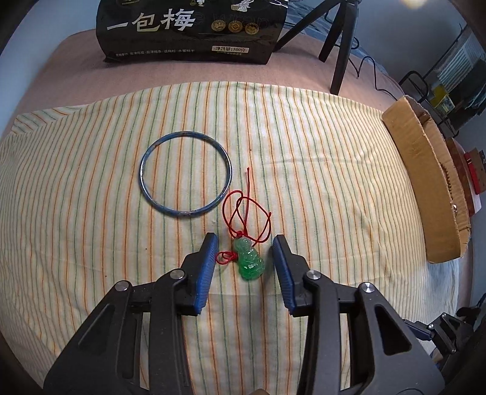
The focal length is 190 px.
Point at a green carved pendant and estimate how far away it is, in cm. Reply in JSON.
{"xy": [250, 260], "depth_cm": 11.8}
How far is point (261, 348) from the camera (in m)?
0.098
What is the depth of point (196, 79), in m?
0.175
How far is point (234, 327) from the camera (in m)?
0.102
